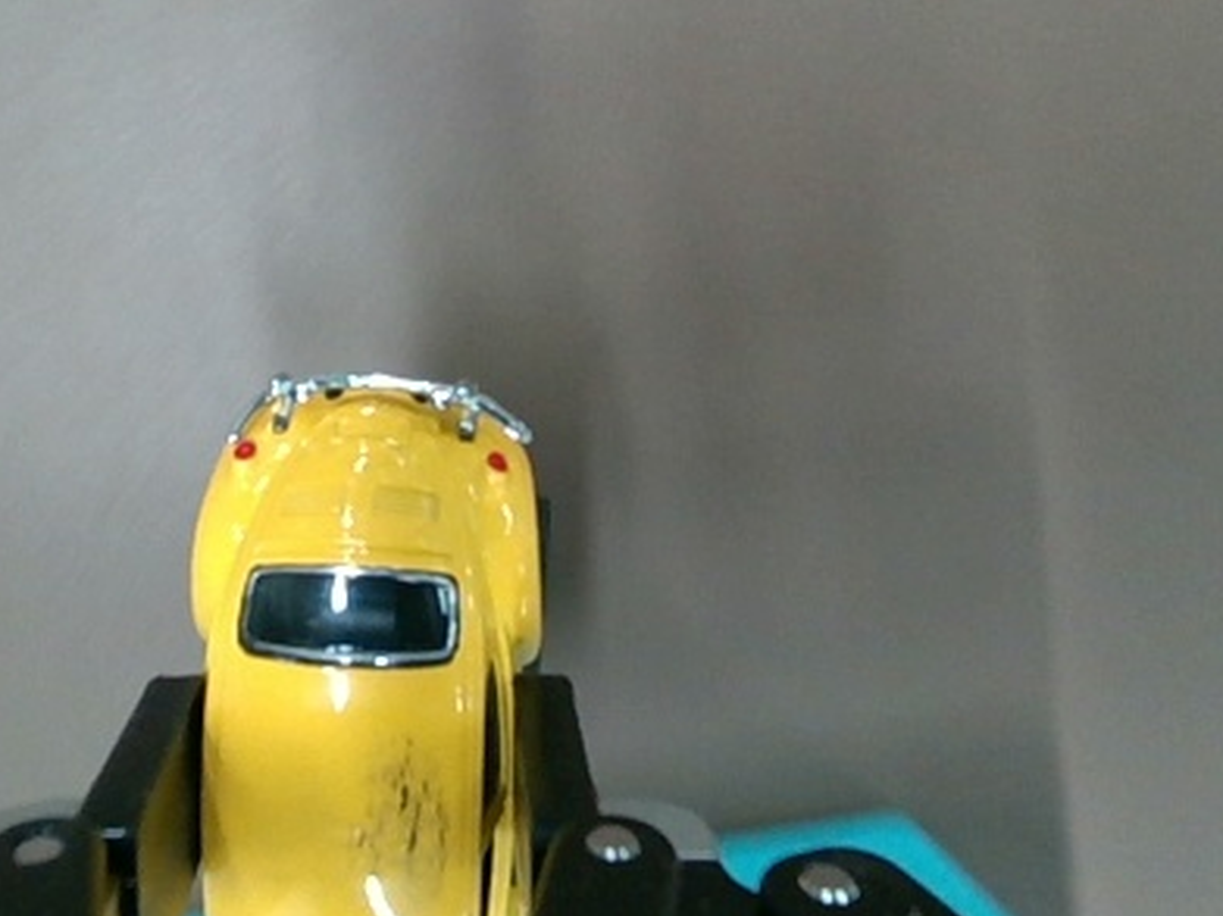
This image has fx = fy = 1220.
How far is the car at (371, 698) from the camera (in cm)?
14.7
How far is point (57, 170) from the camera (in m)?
0.271
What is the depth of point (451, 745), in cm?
14.2
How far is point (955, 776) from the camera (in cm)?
28.9
